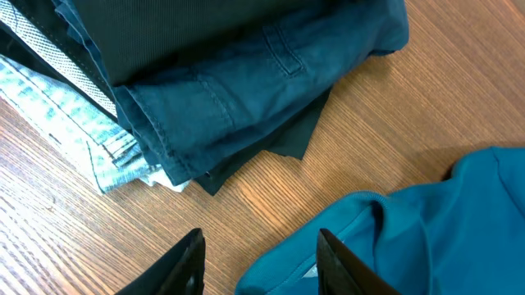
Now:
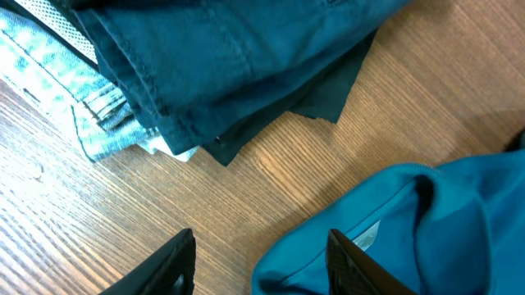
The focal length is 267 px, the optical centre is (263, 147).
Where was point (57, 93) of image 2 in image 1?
[76, 137]
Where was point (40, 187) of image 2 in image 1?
[51, 216]
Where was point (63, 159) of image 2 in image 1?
[73, 191]
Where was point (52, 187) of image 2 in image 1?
[61, 216]
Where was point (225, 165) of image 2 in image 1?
[213, 194]
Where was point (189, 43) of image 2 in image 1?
[190, 107]
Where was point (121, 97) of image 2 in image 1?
[132, 140]
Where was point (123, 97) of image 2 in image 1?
[134, 141]
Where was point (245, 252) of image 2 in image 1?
[229, 272]
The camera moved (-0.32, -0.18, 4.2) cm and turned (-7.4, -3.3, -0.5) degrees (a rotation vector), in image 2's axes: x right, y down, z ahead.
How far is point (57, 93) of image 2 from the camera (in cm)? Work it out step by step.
In image 1: (76, 137)
Lens distortion: small
Without the rotation = (76, 137) rotated by (7.4, 3.3, 0.5) degrees = (96, 102)
Shift in x = 96 - 57 = 39 px
Pixels from centre = 96 - 263 = -167 px
Depth = (focal length · move right - pixels from centre · move ahead) / shift = (267 · (-0.32) - (-167) · 4.2) / 39 = (-85.44 - (-701.4)) / 39 = 615.96 / 39 = 15.8 cm
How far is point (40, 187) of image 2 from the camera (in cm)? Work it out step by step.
In image 1: (51, 216)
Lens distortion: small
Without the rotation = (51, 216) rotated by (7.4, 3.3, 0.5) degrees = (79, 176)
Shift in x = 79 - 40 = 39 px
Pixels from centre = 79 - 263 = -184 px
Depth = (focal length · move right - pixels from centre · move ahead) / shift = (267 · (-0.32) - (-184) · 4.2) / 39 = (-85.44 - (-772.8)) / 39 = 687.36 / 39 = 17.6 cm
